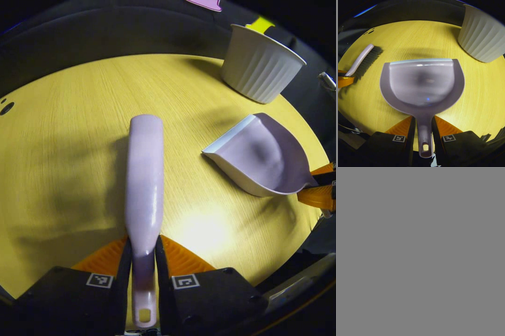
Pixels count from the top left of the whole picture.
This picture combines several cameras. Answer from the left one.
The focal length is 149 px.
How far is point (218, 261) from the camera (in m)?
0.167
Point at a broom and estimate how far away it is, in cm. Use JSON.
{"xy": [144, 177], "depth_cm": 13.4}
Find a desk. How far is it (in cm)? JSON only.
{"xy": [57, 154], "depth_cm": 20.5}
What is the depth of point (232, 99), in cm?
28.5
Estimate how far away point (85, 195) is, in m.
0.190
